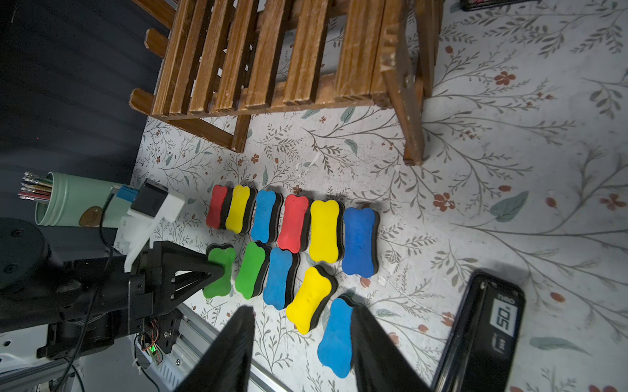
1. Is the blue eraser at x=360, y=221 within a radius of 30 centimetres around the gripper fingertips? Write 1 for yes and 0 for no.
1
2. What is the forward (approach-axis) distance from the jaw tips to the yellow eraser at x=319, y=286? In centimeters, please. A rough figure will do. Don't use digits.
Thirteen centimetres
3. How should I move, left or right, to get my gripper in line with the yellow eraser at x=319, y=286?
Right
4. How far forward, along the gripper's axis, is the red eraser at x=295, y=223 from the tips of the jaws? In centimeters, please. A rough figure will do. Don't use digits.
Eighteen centimetres
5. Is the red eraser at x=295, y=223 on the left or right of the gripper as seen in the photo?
Left
